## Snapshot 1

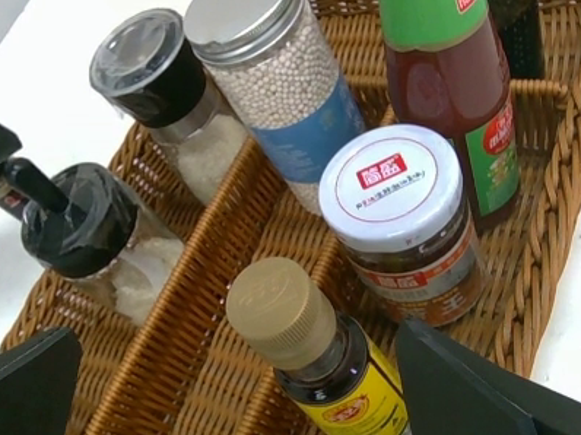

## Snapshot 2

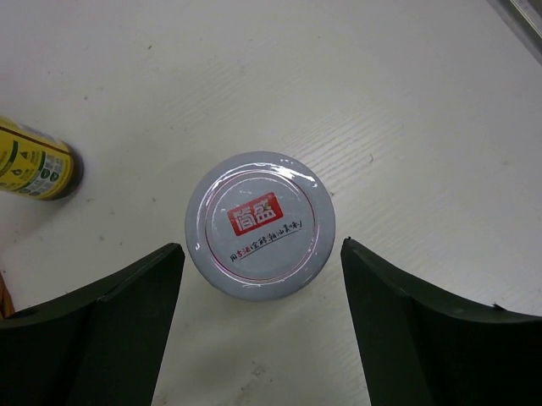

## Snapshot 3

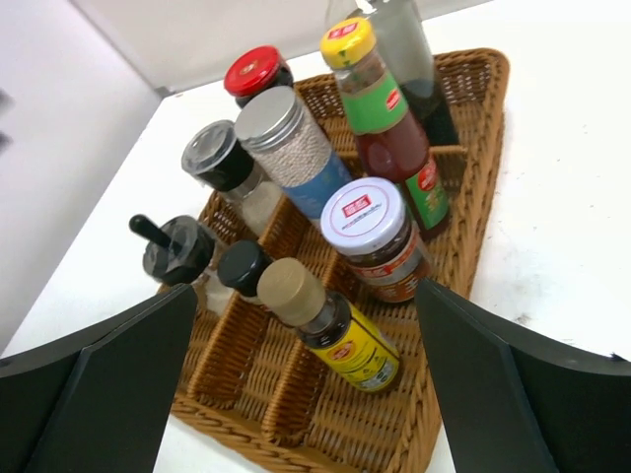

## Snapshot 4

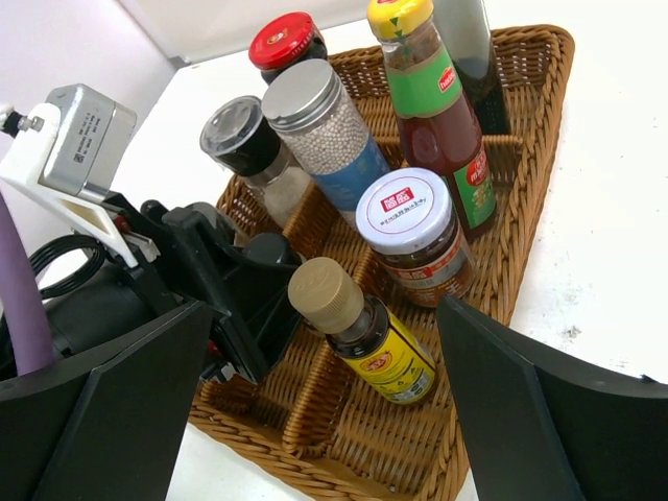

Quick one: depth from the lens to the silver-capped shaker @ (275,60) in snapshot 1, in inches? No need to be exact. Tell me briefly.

Maybe 11 inches.

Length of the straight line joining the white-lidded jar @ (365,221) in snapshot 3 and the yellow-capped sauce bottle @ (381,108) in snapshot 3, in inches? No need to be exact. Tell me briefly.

I get 3 inches.

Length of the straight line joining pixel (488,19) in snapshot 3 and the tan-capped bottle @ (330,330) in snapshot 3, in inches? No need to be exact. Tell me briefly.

It comes to 18 inches.

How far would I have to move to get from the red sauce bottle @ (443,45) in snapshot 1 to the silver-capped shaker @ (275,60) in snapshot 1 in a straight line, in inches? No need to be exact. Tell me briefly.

Approximately 3 inches.

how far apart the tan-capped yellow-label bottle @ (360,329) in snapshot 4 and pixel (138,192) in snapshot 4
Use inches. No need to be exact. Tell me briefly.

That's roughly 22 inches.

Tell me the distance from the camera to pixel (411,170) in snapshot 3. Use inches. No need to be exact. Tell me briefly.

Estimated at 11 inches.

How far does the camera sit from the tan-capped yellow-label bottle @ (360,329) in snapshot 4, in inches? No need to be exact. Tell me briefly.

That's 8 inches.

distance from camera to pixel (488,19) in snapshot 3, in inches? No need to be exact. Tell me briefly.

Approximately 19 inches.

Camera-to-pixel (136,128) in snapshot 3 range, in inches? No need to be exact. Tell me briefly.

It's 34 inches away.

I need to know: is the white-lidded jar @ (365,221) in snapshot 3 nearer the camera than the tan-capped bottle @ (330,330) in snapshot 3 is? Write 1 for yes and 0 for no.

0

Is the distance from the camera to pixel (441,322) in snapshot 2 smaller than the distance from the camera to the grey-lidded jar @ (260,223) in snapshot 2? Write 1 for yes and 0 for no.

1

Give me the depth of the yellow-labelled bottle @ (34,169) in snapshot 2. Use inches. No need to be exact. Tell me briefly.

I'd estimate 8 inches.

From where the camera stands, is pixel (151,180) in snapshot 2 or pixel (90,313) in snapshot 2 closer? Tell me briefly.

The closer one is pixel (90,313) in snapshot 2.

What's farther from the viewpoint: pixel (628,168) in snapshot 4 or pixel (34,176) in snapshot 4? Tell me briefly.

Pixel (628,168) in snapshot 4.

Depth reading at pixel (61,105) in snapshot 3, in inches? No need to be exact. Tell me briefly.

Estimated at 29 inches.

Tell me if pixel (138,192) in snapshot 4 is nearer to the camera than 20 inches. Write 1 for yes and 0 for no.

0

